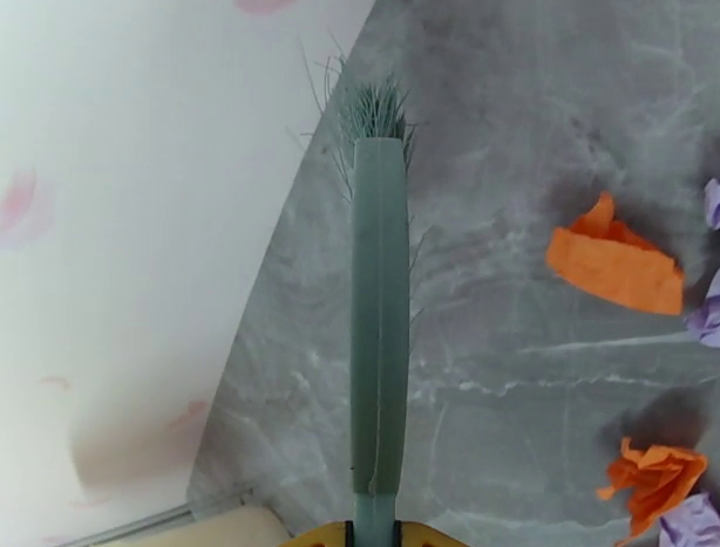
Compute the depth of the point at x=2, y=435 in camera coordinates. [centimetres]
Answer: roughly 36.5 cm
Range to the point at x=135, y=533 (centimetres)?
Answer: roughly 73.4 cm
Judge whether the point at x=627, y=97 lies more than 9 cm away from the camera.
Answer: yes
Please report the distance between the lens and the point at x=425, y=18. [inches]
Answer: roughly 9.9 in
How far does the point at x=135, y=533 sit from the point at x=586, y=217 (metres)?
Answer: roughly 0.893 m
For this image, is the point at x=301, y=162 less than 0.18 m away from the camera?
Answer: no
